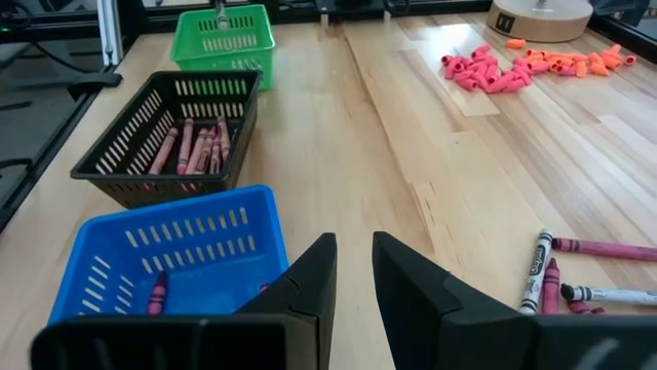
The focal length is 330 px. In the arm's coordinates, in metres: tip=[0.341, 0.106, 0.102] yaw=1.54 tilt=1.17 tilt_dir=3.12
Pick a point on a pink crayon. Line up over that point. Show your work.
Pink crayon: at (596, 248)
Where the gripper would land: (352, 367)
Gap right in the picture ≈ 0.178 m
Gap up in the picture ≈ 0.075 m
Picture right, in the arm's axes = (cos(yaw), sin(yaw)) = (cos(1.54), sin(1.54)) = (0.031, 1.000)
Picture up, in the arm's axes = (-sin(yaw), cos(yaw)) = (-1.000, 0.031)
Move = gap right × picture right + gap up × picture up = 0.178 × (0.031, 1.000) + 0.075 × (-1.000, 0.031) = (-0.069, 0.180) m
New position = tip + move = (0.341, 0.106) + (-0.069, 0.180) = (0.272, 0.286) m
Distance to move = √((-0.069)² + 0.180²) = 0.193 m
Lined up before moving (within 0.02 m)? 0.193 ≥ 0.02, so no
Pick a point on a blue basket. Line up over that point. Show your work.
Blue basket: at (206, 237)
Where the gripper would land: (352, 367)
Gap right in the picture ≈ -0.092 m
Gap up in the picture ≈ 0.070 m
Picture right, in the arm's axes = (cos(yaw), sin(yaw)) = (cos(1.54), sin(1.54)) = (0.031, 1.000)
Picture up, in the arm's axes = (-sin(yaw), cos(yaw)) = (-1.000, 0.031)
Move = gap right × picture right + gap up × picture up = -0.092 × (0.031, 1.000) + 0.070 × (-1.000, 0.031) = (-0.073, -0.090) m
New position = tip + move = (0.341, 0.106) + (-0.073, -0.090) = (0.268, 0.016) m
Distance to move = √((-0.073)² + (-0.090)²) = 0.116 m
Lined up before moving (within 0.02 m)? 0.116 ≥ 0.02, so no
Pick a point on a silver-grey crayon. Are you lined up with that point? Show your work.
Silver-grey crayon: at (544, 243)
Where the gripper would land: (352, 367)
Gap right in the picture ≈ 0.141 m
Gap up in the picture ≈ 0.077 m
Picture right, in the arm's axes = (cos(yaw), sin(yaw)) = (cos(1.54), sin(1.54)) = (0.031, 1.000)
Picture up, in the arm's axes = (-sin(yaw), cos(yaw)) = (-1.000, 0.031)
Move = gap right × picture right + gap up × picture up = 0.141 × (0.031, 1.000) + 0.077 × (-1.000, 0.031) = (-0.073, 0.143) m
New position = tip + move = (0.341, 0.106) + (-0.073, 0.143) = (0.268, 0.249) m
Distance to move = √((-0.073)² + 0.143²) = 0.161 m
Lined up (within 0.02 m)? 0.161 ≥ 0.02, so no
